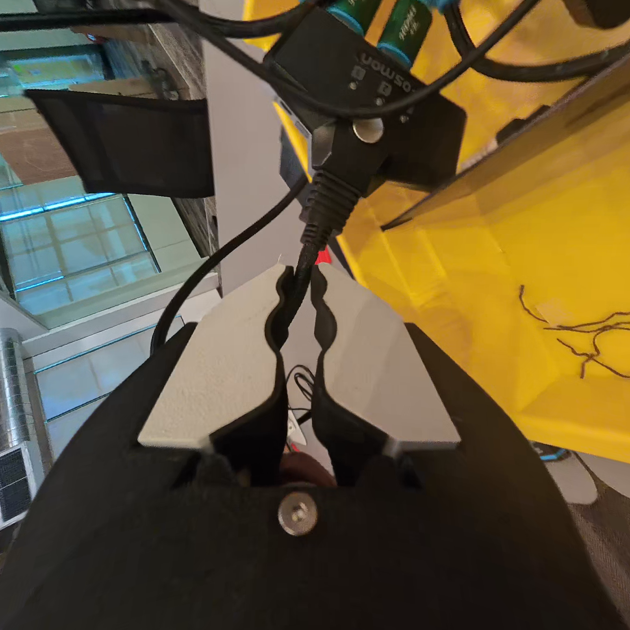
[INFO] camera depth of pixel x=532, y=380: 20.9 cm
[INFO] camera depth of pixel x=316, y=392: 7.6 cm
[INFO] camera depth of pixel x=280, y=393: 7.3 cm
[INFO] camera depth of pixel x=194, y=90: 255.6 cm
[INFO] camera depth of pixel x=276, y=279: 11.2 cm
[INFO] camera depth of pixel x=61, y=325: 432.0 cm
